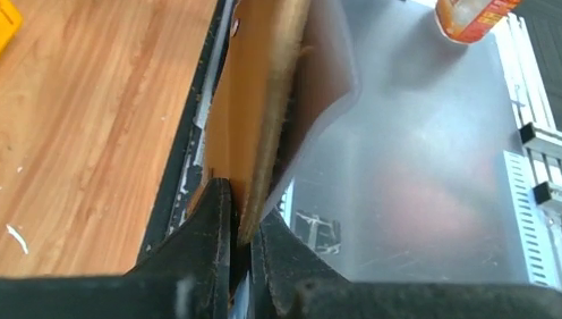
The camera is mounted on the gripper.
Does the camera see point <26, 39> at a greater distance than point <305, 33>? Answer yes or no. Yes.
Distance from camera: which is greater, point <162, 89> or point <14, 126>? Point <162, 89>.
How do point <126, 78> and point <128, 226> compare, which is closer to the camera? Point <128, 226>.
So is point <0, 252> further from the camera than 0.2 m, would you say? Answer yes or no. Yes.
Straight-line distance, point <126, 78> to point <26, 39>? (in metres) 0.122 m.
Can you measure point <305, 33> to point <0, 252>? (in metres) 0.434 m.
